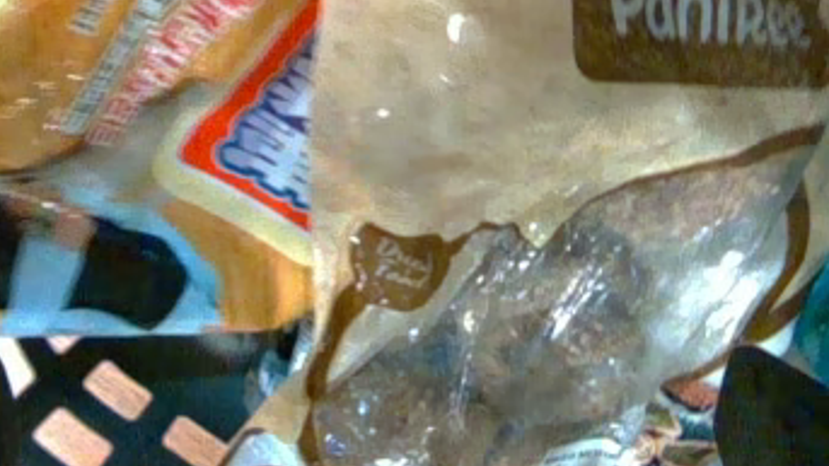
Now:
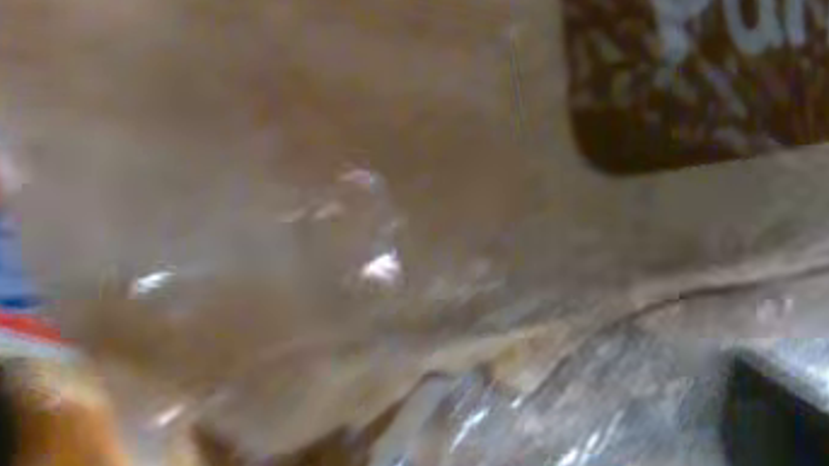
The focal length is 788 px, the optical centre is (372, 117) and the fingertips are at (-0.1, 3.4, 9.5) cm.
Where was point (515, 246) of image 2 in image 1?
[544, 110]
